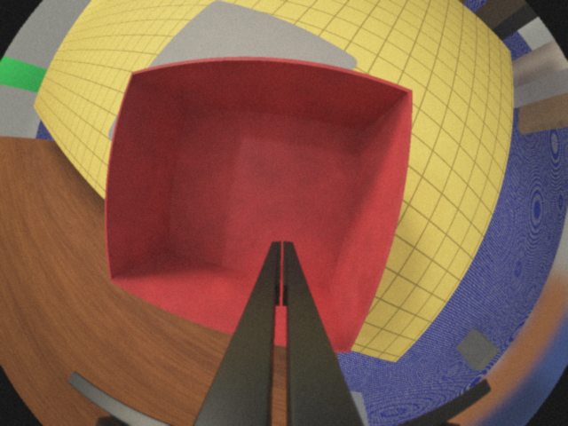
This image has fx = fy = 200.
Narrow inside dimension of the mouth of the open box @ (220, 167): 25.3 centimetres
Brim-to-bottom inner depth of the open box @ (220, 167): 14.2 centimetres
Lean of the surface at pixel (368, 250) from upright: 0 degrees
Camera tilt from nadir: 8 degrees
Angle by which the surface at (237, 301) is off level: 90 degrees
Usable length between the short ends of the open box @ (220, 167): 29.1 centimetres
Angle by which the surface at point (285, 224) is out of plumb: 90 degrees
